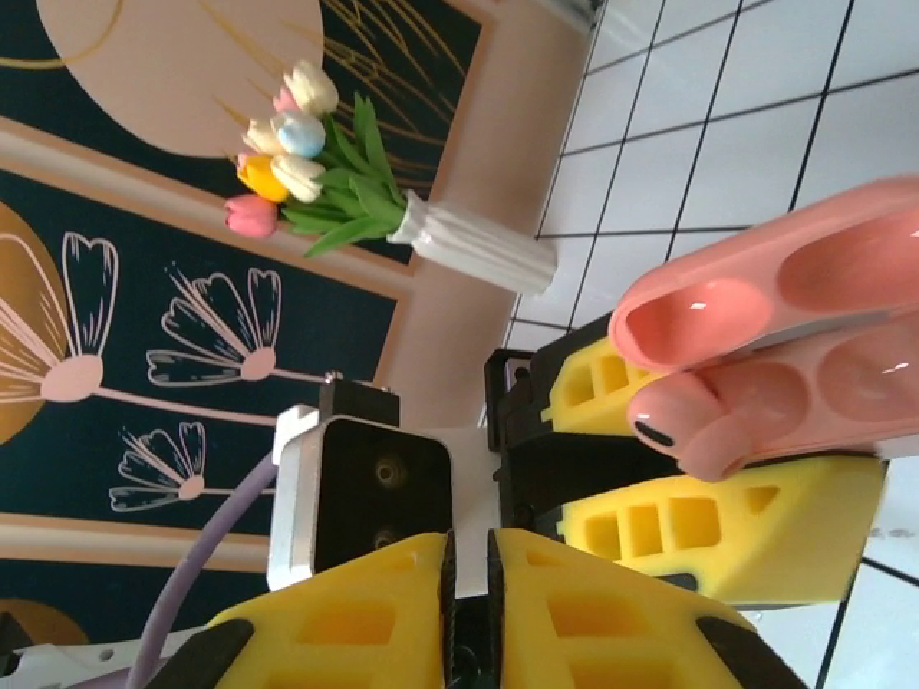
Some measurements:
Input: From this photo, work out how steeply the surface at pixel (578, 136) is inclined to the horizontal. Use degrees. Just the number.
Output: 0
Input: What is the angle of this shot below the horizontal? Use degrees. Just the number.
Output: 30
